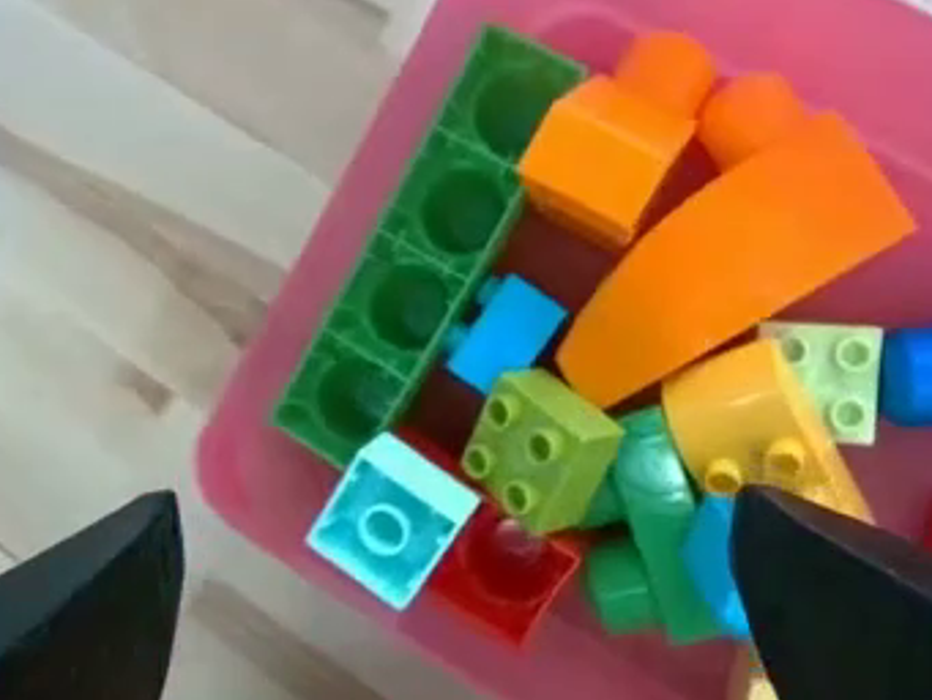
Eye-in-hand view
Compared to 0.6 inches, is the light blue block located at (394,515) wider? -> yep
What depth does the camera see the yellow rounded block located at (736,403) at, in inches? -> 9.0 inches
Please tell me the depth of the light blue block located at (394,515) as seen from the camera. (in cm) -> 22.6 centimetres
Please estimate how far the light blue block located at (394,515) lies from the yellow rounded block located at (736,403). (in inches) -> 3.6 inches
